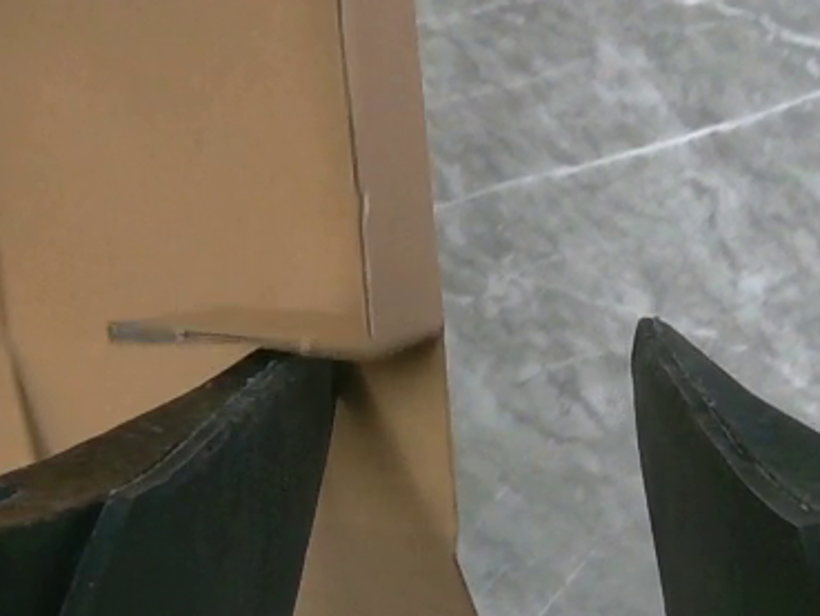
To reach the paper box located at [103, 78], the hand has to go left.
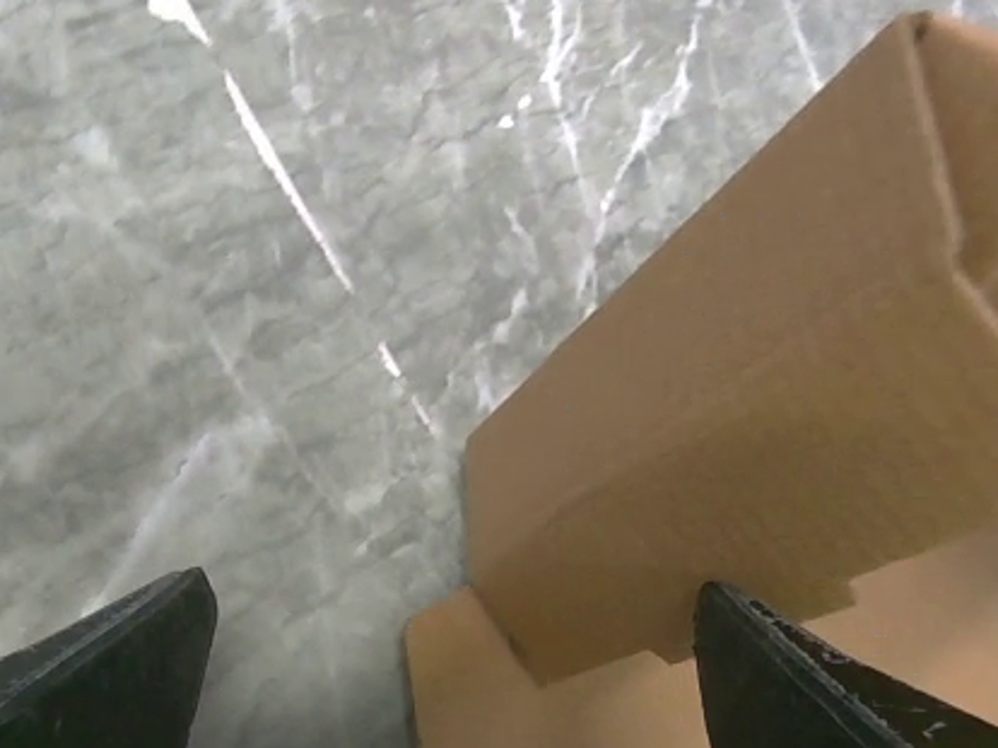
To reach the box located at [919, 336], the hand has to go right.
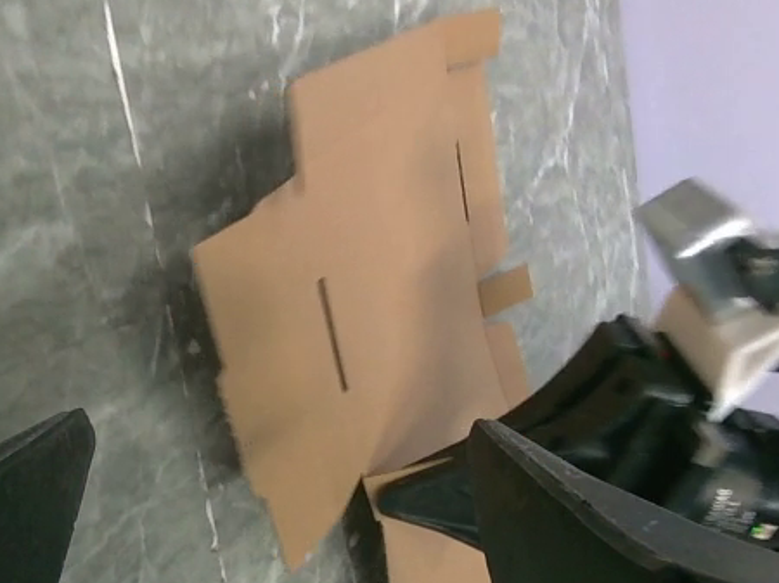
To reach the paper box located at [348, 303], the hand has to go right.
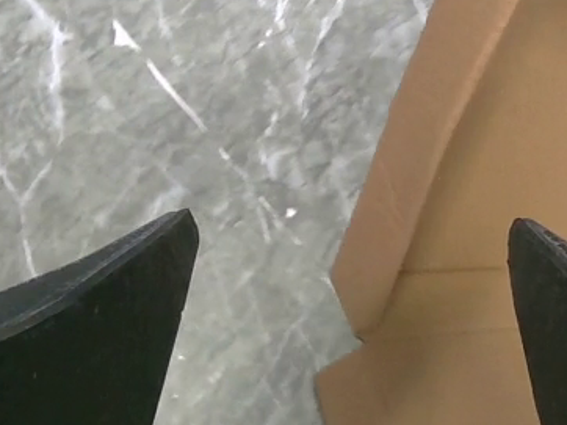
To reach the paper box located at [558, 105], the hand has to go right.
